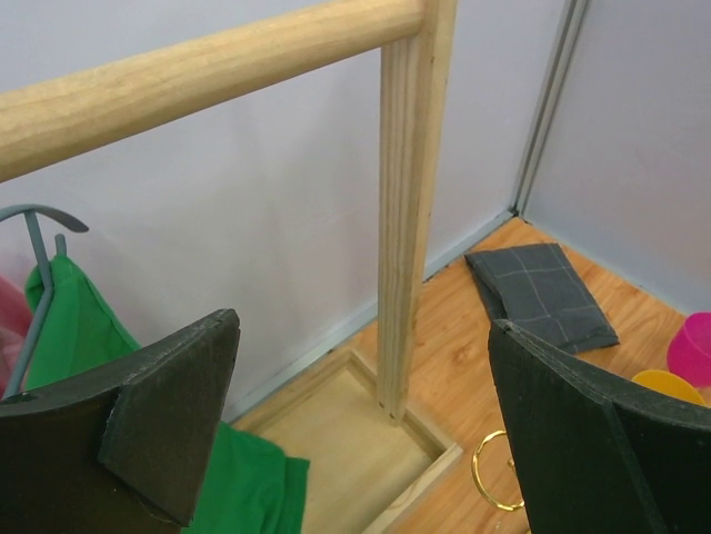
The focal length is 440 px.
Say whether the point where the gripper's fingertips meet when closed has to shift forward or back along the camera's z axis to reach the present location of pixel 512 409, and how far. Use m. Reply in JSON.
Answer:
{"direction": "back", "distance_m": 0.025}

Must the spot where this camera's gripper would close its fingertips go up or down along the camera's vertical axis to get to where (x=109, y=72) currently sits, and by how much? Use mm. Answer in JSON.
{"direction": "up", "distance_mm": 95}

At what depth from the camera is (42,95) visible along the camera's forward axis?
156mm

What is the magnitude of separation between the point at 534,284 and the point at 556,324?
0.091 meters

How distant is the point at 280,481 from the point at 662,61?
0.833m

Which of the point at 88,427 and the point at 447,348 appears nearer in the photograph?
the point at 88,427

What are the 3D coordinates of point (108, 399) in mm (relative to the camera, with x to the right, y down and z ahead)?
(-45, 23, 76)

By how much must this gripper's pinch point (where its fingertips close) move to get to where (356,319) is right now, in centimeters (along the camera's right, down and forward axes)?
(-1.1, 7.1, 64.9)

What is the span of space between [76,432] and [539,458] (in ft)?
0.323

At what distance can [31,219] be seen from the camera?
30.7cm

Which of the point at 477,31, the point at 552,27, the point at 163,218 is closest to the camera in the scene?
the point at 163,218

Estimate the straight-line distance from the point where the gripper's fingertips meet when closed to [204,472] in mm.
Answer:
65

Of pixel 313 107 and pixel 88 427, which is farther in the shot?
pixel 313 107

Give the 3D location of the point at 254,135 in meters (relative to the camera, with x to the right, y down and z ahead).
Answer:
(-0.113, -0.142, 0.454)

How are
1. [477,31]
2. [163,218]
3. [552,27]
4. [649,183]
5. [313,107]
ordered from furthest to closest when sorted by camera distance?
1. [649,183]
2. [552,27]
3. [477,31]
4. [313,107]
5. [163,218]

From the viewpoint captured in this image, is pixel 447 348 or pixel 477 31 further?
pixel 447 348

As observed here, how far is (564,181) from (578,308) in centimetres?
29.0

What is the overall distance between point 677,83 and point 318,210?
0.589 m

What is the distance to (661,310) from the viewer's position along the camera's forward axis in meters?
0.782

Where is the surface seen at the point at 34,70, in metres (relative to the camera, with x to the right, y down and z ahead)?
(-0.233, -0.142, 0.304)

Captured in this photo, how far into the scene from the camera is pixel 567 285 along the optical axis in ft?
2.618

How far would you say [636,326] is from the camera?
0.761m

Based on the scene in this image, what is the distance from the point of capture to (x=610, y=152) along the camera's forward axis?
79.3cm

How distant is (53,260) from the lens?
1.046 feet

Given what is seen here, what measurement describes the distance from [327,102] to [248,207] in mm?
150

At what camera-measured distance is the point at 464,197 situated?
839mm

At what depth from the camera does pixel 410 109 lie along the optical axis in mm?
289
